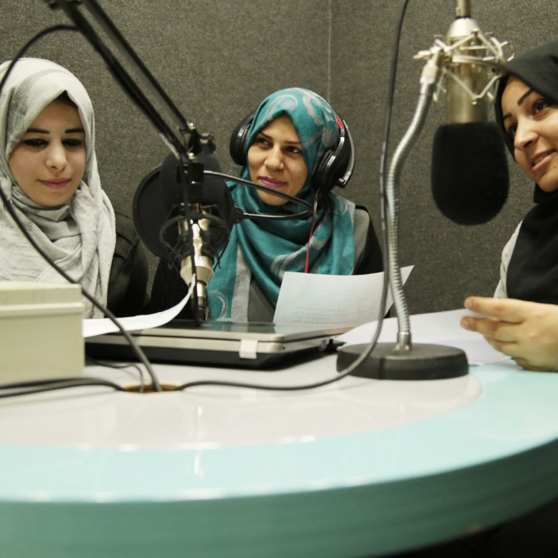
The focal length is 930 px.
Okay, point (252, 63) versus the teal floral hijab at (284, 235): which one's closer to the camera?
the teal floral hijab at (284, 235)
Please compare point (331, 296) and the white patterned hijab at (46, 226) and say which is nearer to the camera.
point (331, 296)
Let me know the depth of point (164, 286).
approx. 5.8 feet
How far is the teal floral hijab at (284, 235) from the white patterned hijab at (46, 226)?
approx. 1.4 feet
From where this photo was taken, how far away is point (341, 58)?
approx. 7.4 feet
